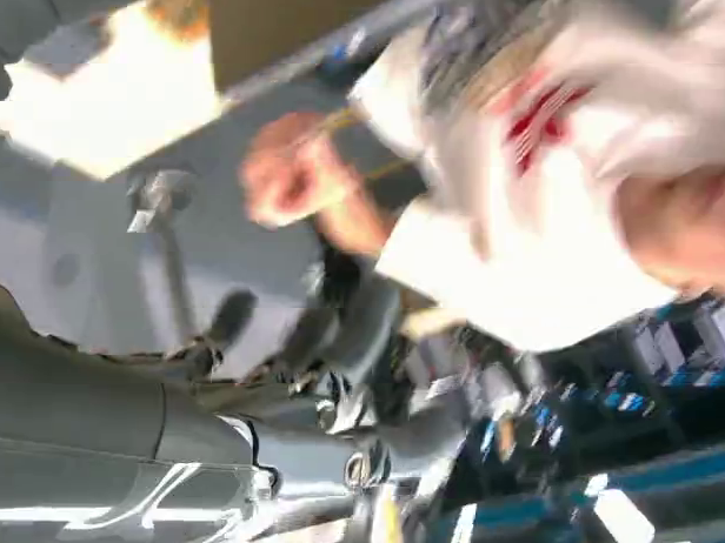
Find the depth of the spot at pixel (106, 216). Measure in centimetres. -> 143.4 cm
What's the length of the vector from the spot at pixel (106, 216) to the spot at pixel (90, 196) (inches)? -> 2.8 in
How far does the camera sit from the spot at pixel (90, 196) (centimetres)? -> 141.4 cm
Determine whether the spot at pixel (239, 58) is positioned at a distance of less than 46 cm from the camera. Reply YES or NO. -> YES
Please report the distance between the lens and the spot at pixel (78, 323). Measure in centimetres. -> 130.6 cm
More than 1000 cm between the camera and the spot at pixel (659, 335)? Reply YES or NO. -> NO
